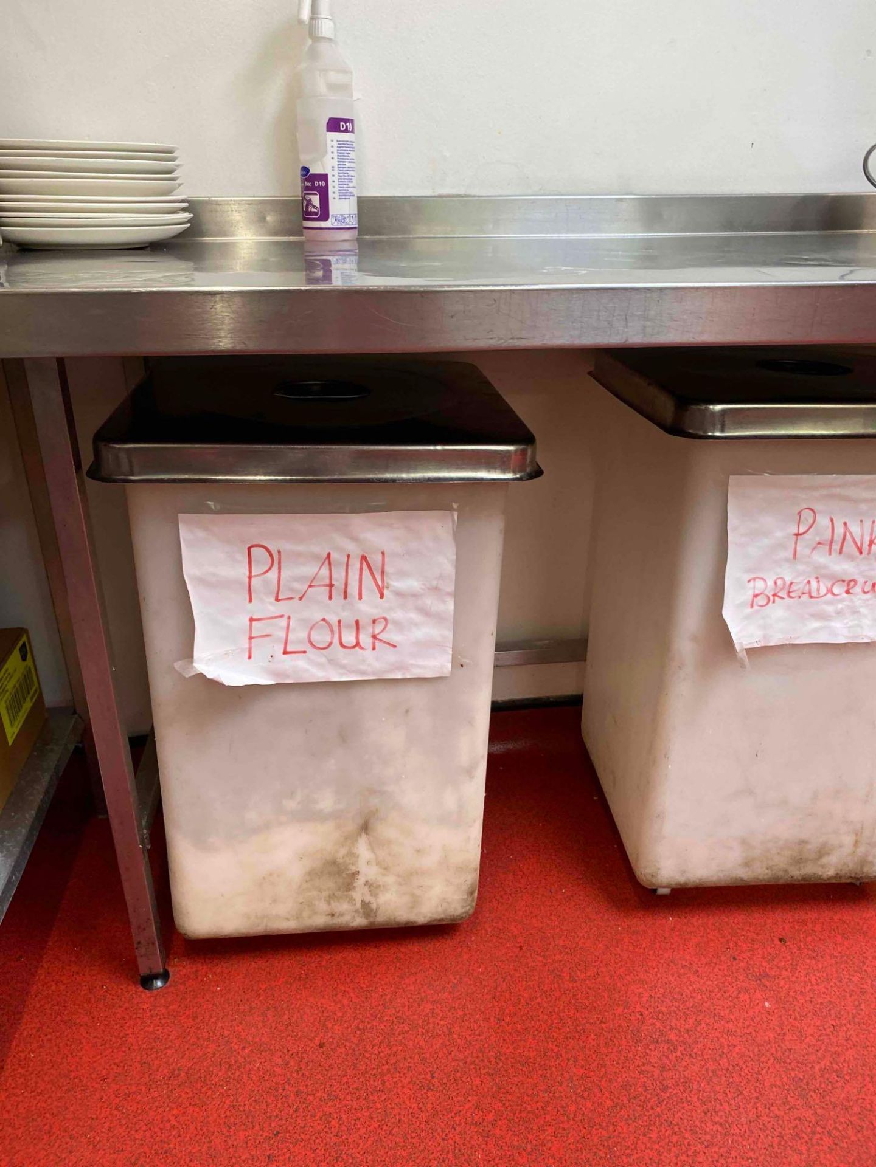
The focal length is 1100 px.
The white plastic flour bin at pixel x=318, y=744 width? About 396 millimeters.
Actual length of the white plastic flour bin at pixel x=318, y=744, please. About 648 millimeters.
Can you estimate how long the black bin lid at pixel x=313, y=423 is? About 456 millimeters.
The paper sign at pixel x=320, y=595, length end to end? About 282 millimeters.
